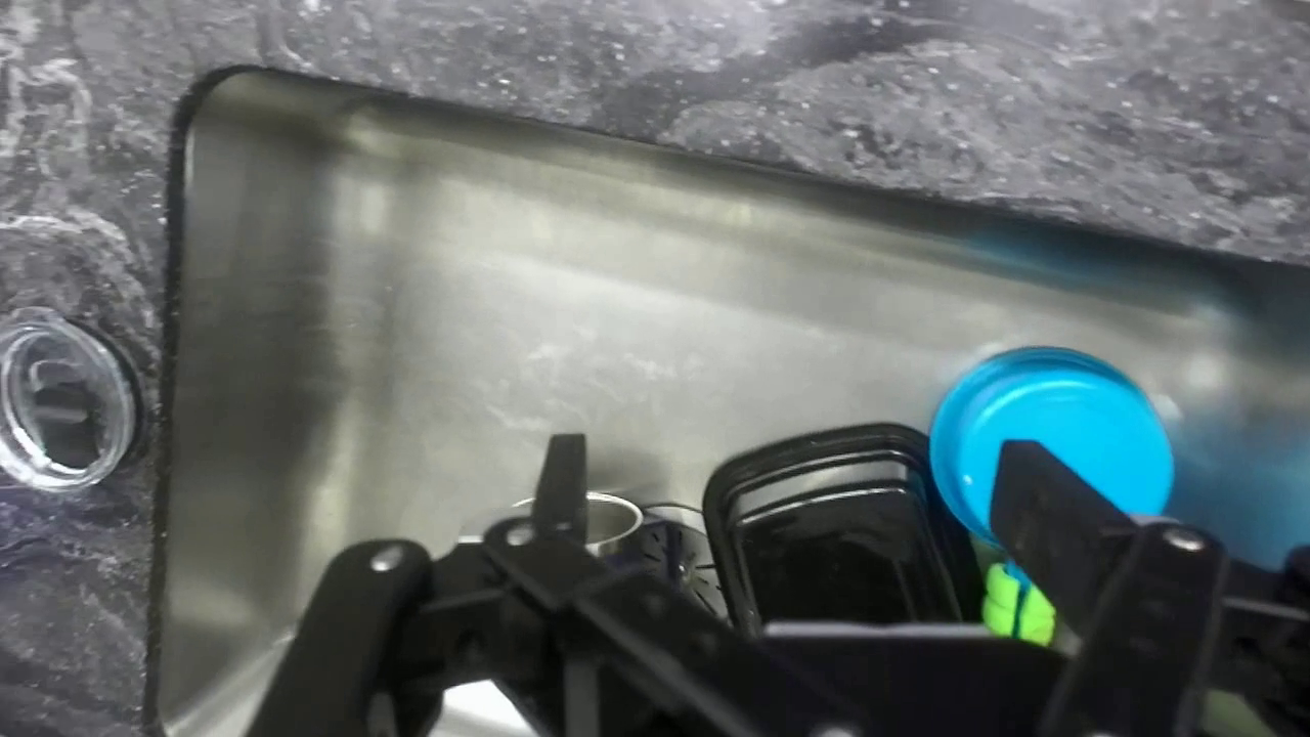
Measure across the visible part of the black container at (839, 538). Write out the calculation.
Actual size: about 13.7 cm
Edge pixels: (708, 534), (955, 520)
Size in the image = sqrt((955 - 708)^2 + (534 - 520)^2) = 247 px
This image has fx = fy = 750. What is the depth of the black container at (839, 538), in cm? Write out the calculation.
Depth = focal length * actual size / size in the image = 750 * 13.7 / 247 = 41.6 cm
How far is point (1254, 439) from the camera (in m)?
0.35
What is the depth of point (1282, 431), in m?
0.33
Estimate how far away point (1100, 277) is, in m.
0.39
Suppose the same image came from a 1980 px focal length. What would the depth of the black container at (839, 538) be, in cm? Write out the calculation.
Depth = focal length * actual size / size in the image = 1980 * 13.7 / 247 = 109.8 cm
